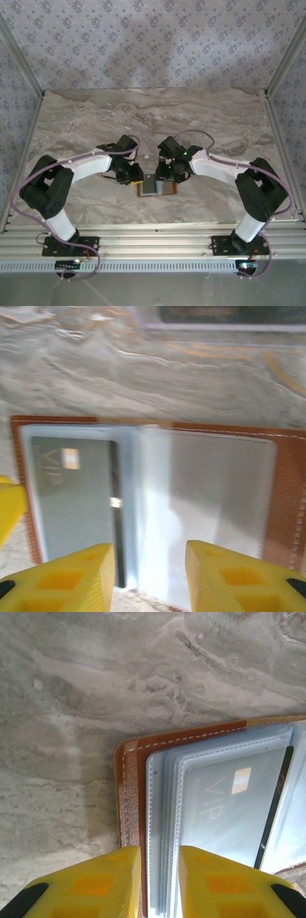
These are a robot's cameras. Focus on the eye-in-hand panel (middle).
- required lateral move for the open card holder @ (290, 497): Right.
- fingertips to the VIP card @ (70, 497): 66mm.
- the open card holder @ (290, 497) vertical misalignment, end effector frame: Up 11mm.
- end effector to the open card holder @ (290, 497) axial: 21mm.
